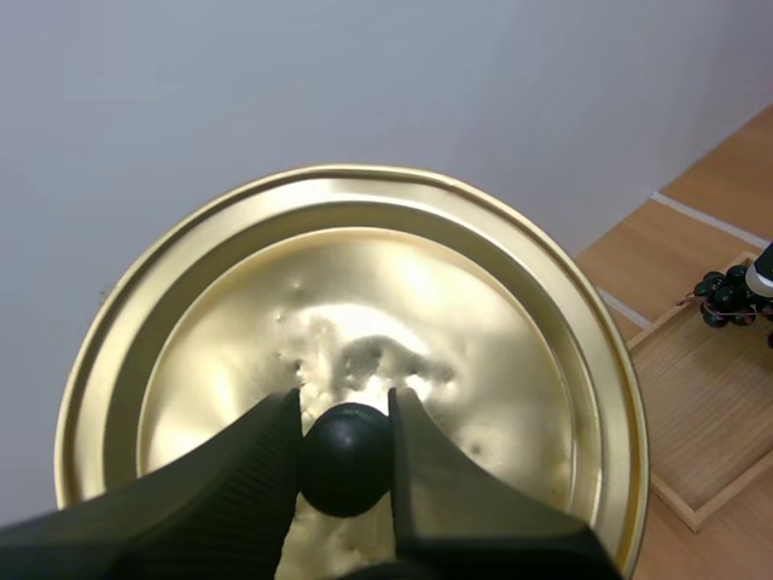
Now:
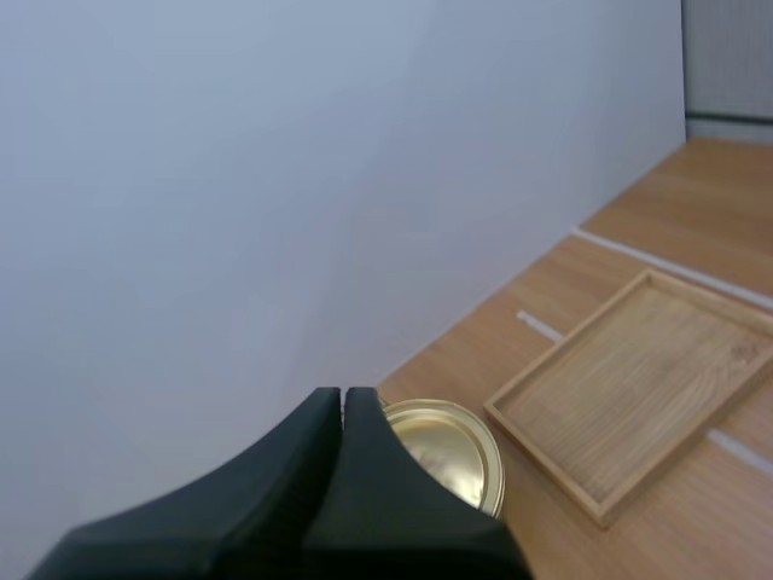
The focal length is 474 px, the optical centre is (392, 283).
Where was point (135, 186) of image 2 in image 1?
[220, 191]
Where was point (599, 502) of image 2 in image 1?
[694, 508]
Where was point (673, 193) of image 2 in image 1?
out of view
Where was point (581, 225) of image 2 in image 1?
[662, 189]
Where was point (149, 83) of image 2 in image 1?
[232, 78]
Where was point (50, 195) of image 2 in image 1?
[135, 208]
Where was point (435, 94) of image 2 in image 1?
[533, 62]
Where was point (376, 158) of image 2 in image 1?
[465, 139]
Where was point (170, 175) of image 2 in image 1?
[255, 176]
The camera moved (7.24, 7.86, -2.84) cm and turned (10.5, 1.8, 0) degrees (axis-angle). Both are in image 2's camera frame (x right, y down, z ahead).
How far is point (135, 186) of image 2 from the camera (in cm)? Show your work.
Same point in image 1: (220, 191)
Lens distortion: small
Corrected for the turn = (220, 191) rotated by (-10.5, -1.8, 0) degrees = (206, 278)
Shift in y = 278 − 186 = 92 px
Pixels from centre = 278 − 283 = -5 px
Depth = (focal length × move down − pixels from centre × move ahead) / shift = (474 × 7.86 − (-5) × (-2.84)) / 92 = (3725.64 − 14.2) / 92 = 3711.44 / 92 = 40.3 cm
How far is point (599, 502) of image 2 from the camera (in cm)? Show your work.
Same point in image 1: (694, 508)
Lens distortion: small
Corrected for the turn = (694, 508) rotated by (-10.5, -1.8, 0) degrees = (706, 620)
Shift in y = 620 − 502 = 118 px
Pixels from centre = 620 − 283 = 337 px
Depth = (focal length × move down − pixels from centre × move ahead) / shift = (474 × 7.86 − 337 × (-2.84)) / 118 = (3725.64 − (-957.08)) / 118 = 4682.72 / 118 = 39.7 cm
